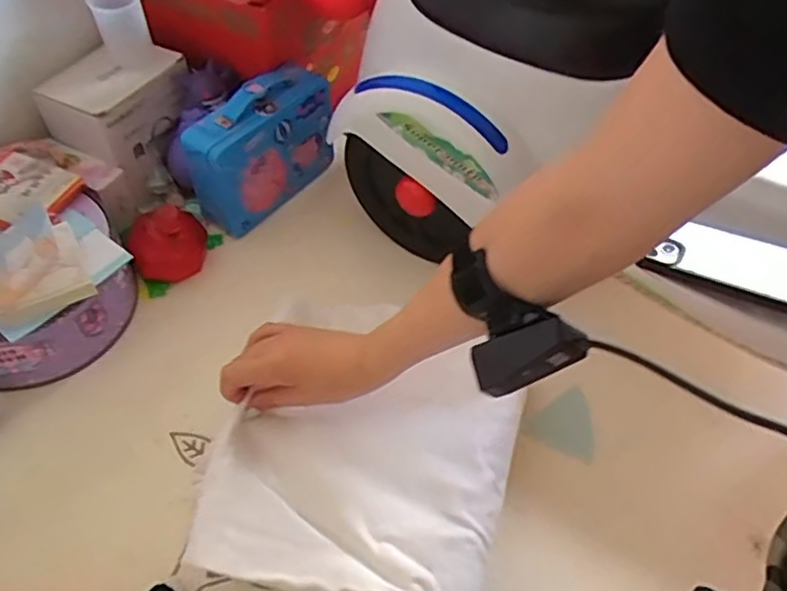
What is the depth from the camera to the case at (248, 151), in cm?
76.7
